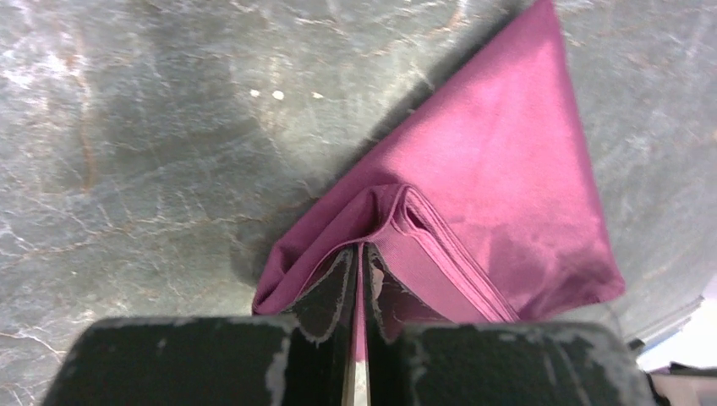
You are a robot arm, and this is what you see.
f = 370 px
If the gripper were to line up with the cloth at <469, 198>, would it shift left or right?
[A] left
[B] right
[B]
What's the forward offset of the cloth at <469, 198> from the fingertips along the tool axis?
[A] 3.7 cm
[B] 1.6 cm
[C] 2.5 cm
[A]
